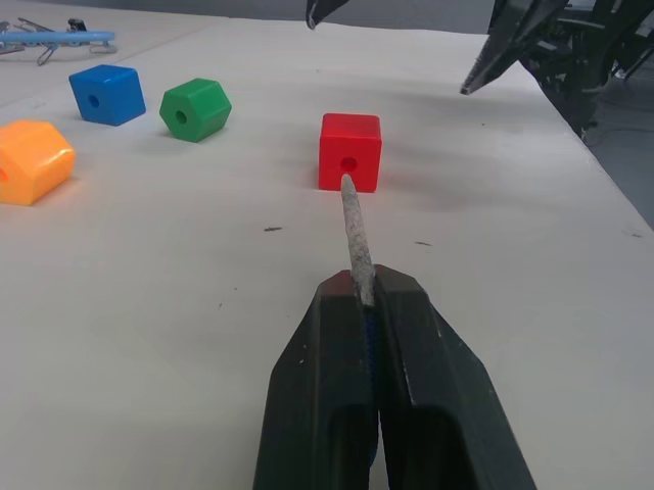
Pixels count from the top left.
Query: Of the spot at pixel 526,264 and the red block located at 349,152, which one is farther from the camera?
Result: The red block located at 349,152.
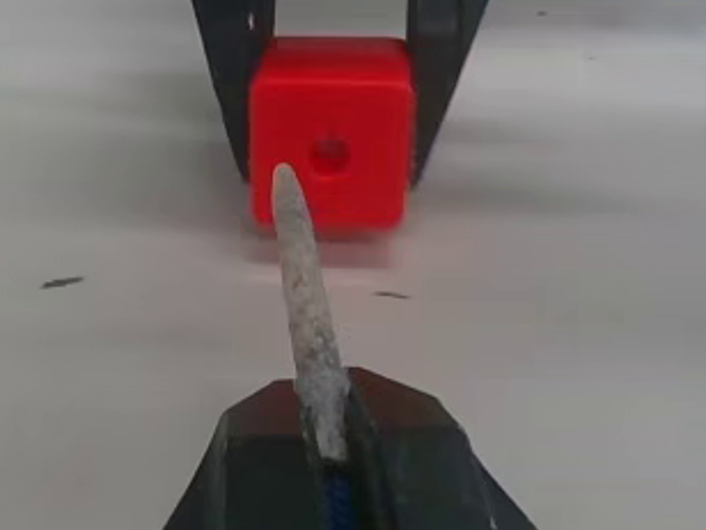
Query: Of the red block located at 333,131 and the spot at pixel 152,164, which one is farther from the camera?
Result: The spot at pixel 152,164.
